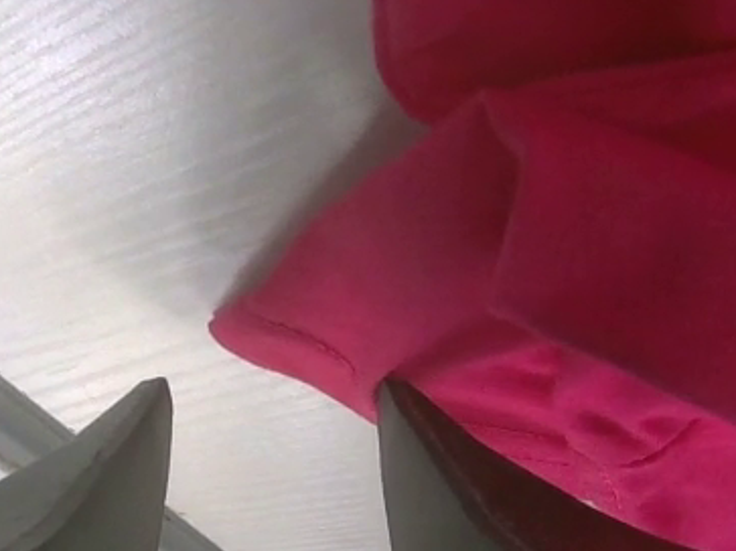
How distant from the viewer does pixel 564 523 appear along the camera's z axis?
3.15 inches

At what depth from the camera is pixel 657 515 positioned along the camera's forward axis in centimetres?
16.9

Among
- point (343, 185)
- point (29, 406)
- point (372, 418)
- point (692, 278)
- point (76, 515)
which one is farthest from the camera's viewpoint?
point (29, 406)

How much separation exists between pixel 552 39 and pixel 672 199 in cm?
2.5

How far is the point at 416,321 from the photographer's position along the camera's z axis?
0.143 m

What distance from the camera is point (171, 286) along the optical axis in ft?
0.494

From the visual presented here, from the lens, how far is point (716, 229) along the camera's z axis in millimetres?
102

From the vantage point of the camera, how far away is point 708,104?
10.2 centimetres

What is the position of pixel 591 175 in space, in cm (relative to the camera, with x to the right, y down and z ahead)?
(2.7, -1.2, 10.3)

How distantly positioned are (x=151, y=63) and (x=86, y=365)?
89 mm

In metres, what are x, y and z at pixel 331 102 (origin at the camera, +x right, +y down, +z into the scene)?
(-0.005, -0.025, 0.114)

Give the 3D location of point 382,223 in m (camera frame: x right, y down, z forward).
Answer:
(0.002, -0.008, 0.128)

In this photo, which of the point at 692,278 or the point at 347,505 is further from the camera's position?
the point at 347,505

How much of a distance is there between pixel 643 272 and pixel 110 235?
91 millimetres

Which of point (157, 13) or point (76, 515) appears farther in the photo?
point (157, 13)

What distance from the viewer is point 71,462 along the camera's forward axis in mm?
95

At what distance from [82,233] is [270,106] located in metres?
0.051

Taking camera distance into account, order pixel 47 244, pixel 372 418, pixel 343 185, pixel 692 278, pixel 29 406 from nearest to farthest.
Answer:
pixel 692 278 < pixel 343 185 < pixel 47 244 < pixel 372 418 < pixel 29 406

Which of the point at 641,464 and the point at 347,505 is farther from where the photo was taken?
the point at 347,505

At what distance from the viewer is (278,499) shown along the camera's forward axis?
213 mm

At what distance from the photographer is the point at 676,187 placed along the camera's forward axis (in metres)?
0.101
